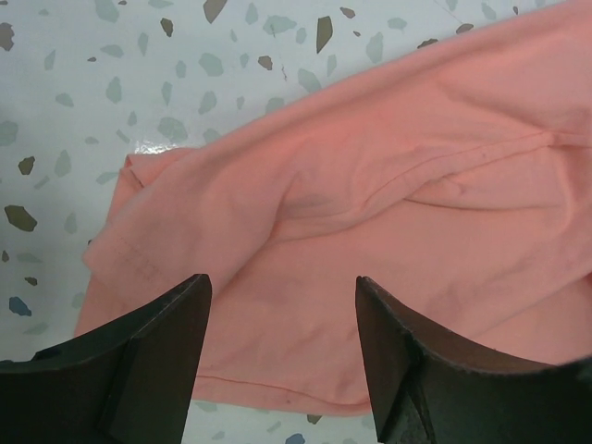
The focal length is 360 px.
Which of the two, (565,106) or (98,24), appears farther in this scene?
(565,106)

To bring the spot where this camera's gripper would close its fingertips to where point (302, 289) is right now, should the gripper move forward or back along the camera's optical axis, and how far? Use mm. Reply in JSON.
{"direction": "forward", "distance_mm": 97}

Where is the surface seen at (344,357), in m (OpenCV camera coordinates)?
(0.029, 0.092, 0.249)

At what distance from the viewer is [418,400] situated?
7.3cm

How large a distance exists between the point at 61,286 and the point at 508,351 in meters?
0.313

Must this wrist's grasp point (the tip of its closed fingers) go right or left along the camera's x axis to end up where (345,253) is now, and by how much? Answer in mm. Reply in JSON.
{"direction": "right", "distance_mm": 38}

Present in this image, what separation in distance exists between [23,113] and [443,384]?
0.275m

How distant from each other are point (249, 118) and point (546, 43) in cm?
22.9

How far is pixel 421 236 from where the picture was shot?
256mm

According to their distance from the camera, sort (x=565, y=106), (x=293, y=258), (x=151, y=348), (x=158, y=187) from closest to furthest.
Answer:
(x=151, y=348) → (x=158, y=187) → (x=293, y=258) → (x=565, y=106)

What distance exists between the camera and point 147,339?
0.086 m

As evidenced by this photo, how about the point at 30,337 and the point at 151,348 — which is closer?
the point at 151,348

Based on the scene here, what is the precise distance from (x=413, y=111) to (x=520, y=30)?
0.343ft

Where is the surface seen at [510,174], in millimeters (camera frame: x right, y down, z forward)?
(154, -37, 264)

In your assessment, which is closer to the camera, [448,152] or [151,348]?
[151,348]

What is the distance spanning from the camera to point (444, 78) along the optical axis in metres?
0.257

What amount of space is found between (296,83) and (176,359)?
197 mm

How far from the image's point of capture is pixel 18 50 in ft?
0.732

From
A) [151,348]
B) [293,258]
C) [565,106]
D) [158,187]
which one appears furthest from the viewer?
[565,106]

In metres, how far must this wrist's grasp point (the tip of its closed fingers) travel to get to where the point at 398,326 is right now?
0.066

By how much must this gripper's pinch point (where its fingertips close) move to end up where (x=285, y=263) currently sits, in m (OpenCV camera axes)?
(-0.003, 0.001, 0.096)

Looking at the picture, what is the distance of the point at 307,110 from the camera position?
245mm

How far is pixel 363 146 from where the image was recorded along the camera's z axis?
25.0 centimetres

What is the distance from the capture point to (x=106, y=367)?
0.068 meters

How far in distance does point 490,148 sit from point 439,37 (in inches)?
3.47

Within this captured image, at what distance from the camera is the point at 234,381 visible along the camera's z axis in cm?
24.0

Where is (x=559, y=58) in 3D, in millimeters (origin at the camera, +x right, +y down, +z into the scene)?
(194, -125, 268)
